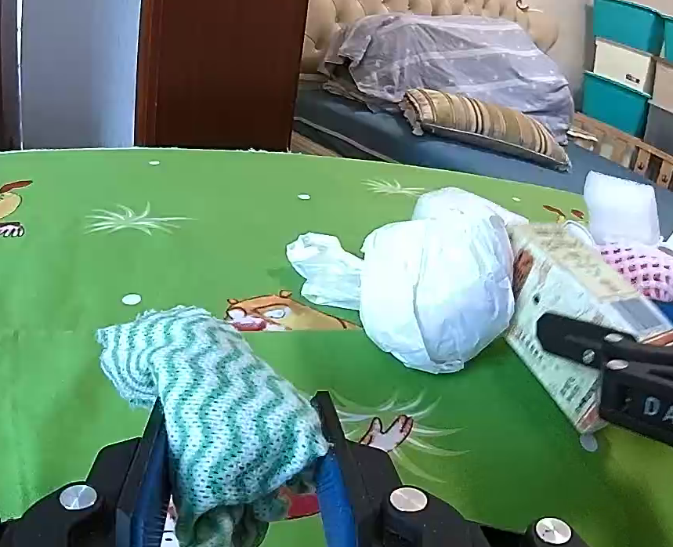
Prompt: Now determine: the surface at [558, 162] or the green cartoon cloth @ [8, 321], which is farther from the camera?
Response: The surface at [558, 162]

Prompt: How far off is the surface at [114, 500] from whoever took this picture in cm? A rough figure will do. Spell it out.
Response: Seven centimetres

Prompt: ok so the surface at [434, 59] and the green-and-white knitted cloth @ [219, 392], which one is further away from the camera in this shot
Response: The surface at [434, 59]

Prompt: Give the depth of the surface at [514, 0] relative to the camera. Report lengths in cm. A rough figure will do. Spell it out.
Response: Two hundred forty-eight centimetres

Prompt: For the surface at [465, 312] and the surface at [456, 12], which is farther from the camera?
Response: The surface at [456, 12]

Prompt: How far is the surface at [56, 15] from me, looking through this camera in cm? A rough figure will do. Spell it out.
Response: One hundred ten centimetres

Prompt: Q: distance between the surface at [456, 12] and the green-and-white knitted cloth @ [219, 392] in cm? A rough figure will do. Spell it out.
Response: Two hundred sixty-three centimetres

